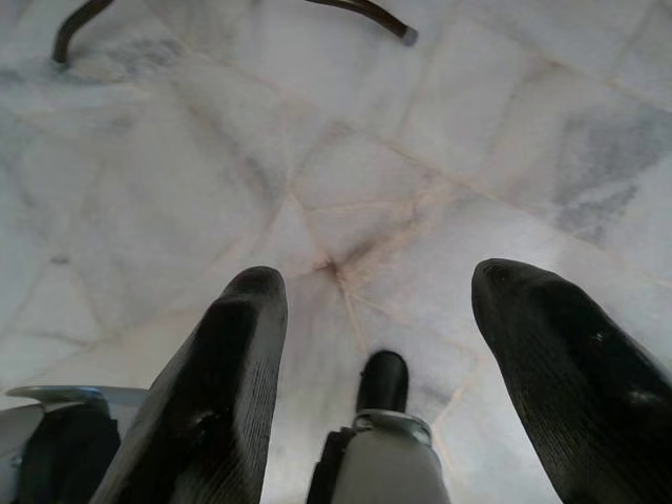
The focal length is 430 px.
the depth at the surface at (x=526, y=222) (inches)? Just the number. 26.0
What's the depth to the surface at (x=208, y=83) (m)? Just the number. 0.759
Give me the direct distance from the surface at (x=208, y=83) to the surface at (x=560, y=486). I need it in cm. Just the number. 81.5
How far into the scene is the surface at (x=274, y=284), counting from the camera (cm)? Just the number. 9.4
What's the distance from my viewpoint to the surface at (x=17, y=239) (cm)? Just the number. 75.9
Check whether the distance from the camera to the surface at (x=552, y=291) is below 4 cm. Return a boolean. False
